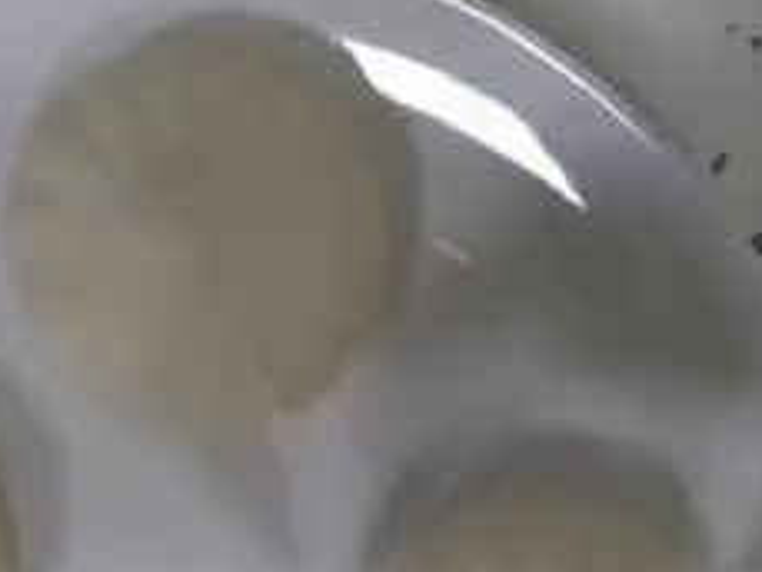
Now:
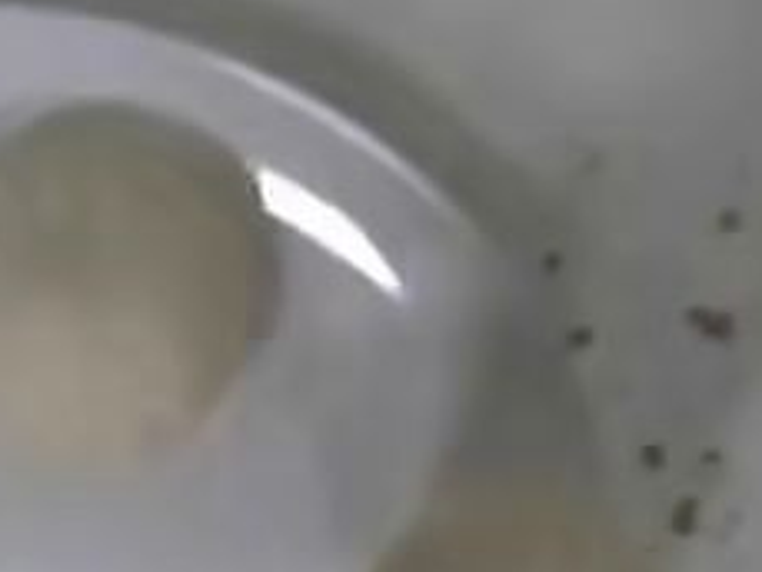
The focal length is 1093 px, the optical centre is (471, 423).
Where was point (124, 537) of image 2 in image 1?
[266, 503]
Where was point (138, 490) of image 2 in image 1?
[277, 451]
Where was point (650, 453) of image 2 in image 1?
out of view
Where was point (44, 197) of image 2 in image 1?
[158, 119]
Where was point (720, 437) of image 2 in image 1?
out of view
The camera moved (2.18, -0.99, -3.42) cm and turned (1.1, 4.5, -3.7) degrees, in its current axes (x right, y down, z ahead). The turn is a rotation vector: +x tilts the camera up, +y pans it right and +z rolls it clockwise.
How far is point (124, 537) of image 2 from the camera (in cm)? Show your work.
Same point in image 1: (266, 503)
Lens distortion: small
Corrected for the turn = (266, 503) rotated by (-1.1, -4.5, 3.7) degrees = (170, 509)
Shift in x = 170 − 124 = 46 px
Pixels from centre = 170 − 471 = -301 px
Depth = (focal length × move right − pixels from centre × move ahead) ÷ shift = (1093 × 2.18 − (-301) × (-3.42)) ÷ 46 = (2382.74 − 1029.42) ÷ 46 = 1353.32 ÷ 46 = 29.4 cm
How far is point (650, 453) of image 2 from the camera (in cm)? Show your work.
Same point in image 1: out of view, so can't triangulate
Depth ≈ 31.9 cm
